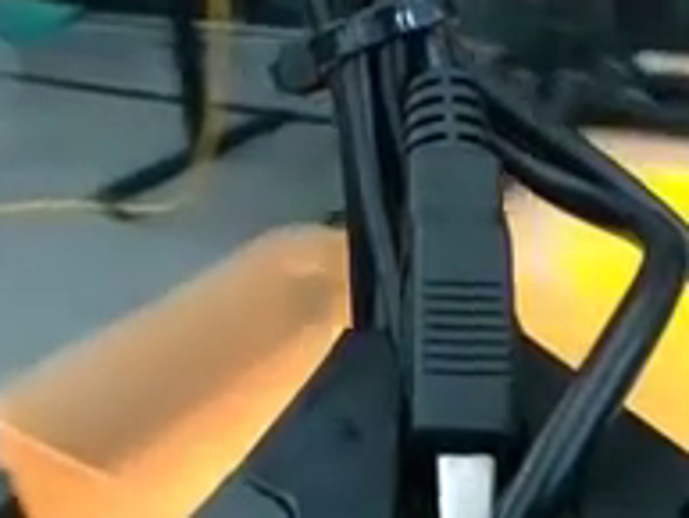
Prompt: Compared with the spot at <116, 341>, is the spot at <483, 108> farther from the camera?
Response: no

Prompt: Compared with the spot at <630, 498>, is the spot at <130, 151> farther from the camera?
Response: yes

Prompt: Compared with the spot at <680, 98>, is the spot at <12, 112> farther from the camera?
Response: yes

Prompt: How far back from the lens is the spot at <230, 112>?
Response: 388.3 centimetres

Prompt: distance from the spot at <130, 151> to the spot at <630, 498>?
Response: 356.7 centimetres

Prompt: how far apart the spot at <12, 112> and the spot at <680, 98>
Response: 358.8 centimetres

